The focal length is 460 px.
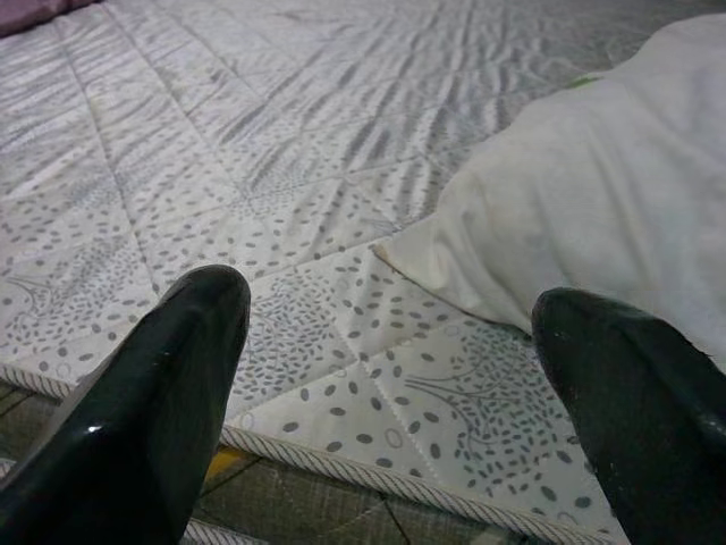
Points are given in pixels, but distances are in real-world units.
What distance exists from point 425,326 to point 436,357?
2.7cm

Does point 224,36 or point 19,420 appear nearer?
point 19,420

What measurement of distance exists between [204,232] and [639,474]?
1.225 feet

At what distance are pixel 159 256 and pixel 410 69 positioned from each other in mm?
487

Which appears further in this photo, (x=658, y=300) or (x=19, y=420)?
(x=19, y=420)

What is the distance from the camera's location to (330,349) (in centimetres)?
30.6

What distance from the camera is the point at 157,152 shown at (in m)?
0.486

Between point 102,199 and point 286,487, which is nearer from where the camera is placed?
point 286,487

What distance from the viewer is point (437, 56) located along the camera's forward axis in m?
0.731

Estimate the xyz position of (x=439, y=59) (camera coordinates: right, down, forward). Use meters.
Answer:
(0.117, -0.335, 0.723)

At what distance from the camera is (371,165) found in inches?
18.83

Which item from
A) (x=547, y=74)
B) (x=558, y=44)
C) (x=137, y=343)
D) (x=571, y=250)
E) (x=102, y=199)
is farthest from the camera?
(x=558, y=44)

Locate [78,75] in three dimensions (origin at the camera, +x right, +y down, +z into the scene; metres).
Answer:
(-0.401, -0.275, 0.640)

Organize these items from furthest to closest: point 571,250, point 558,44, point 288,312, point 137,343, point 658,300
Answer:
point 558,44
point 288,312
point 571,250
point 658,300
point 137,343

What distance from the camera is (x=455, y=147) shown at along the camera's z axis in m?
0.514

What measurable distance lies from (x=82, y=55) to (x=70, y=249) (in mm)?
495

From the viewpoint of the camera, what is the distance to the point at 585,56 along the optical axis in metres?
0.763

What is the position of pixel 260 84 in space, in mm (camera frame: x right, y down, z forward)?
(-143, -255, 624)

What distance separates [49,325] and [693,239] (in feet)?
1.284

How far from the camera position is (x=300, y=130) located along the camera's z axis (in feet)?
1.737

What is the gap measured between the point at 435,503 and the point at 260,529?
0.107m

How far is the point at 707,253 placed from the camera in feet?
0.698

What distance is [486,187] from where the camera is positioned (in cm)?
30.8
